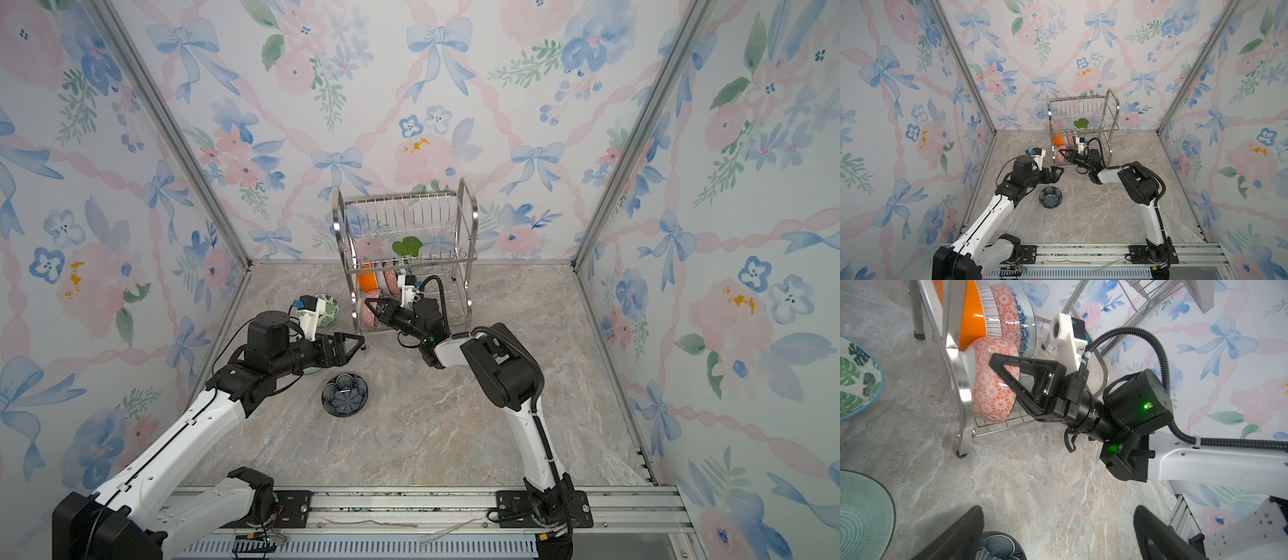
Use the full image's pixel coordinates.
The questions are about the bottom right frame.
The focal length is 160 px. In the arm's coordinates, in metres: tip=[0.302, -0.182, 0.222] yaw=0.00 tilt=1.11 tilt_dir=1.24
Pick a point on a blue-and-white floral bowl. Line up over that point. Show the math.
Blue-and-white floral bowl: pixel (1026, 321)
Going straight down, the gripper lands at: (984, 522)
Error right in the image ≈ -0.024 m (as if seen from straight overhead; perspective puts the point's pixel right of the landing spot)
Error up in the image ≈ 0.283 m
Image right, in the arm's axes = (cos(yaw), sin(yaw)) = (cos(0.00), sin(0.00)) = (1.000, 0.000)
Image up, in the arm's axes = (-sin(yaw), cos(yaw)) = (0.000, 1.000)
Move = error right * image right + error up * image up = -0.024 * (1.000, 0.000) + 0.283 * (0.000, 1.000) = (-0.024, 0.283) m
Goal = tip + move = (0.302, -0.182) + (-0.024, 0.283) = (0.278, 0.101) m
Distance to move = sqrt((-0.024)^2 + 0.283^2) = 0.284 m
Lined up before the move (within 0.02 m)? 0.284 >= 0.02, so no
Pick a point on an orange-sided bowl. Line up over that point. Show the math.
Orange-sided bowl: pixel (972, 316)
Going straight down, the gripper lands at: (984, 522)
Error right in the image ≈ -0.096 m
Error up in the image ≈ 0.229 m
Image right, in the arm's axes = (cos(yaw), sin(yaw)) = (cos(0.00), sin(0.00)) = (1.000, 0.000)
Image up, in the arm's axes = (-sin(yaw), cos(yaw)) = (0.000, 1.000)
Move = error right * image right + error up * image up = -0.096 * (1.000, 0.000) + 0.229 * (0.000, 1.000) = (-0.096, 0.229) m
Goal = tip + move = (0.302, -0.182) + (-0.096, 0.229) = (0.206, 0.047) m
Distance to move = sqrt((-0.096)^2 + 0.229^2) = 0.248 m
Lined up before the move (within 0.02 m)? 0.248 >= 0.02, so no
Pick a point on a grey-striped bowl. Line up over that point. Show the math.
Grey-striped bowl: pixel (993, 316)
Going straight down, the gripper lands at: (984, 522)
Error right in the image ≈ -0.073 m (as if seen from straight overhead; perspective puts the point's pixel right of the landing spot)
Error up in the image ≈ 0.247 m
Image right, in the arm's axes = (cos(yaw), sin(yaw)) = (cos(0.00), sin(0.00)) = (1.000, 0.000)
Image up, in the arm's axes = (-sin(yaw), cos(yaw)) = (0.000, 1.000)
Move = error right * image right + error up * image up = -0.073 * (1.000, 0.000) + 0.247 * (0.000, 1.000) = (-0.073, 0.247) m
Goal = tip + move = (0.302, -0.182) + (-0.073, 0.247) = (0.229, 0.065) m
Distance to move = sqrt((-0.073)^2 + 0.247^2) = 0.258 m
Lined up before the move (within 0.02 m)? 0.258 >= 0.02, so no
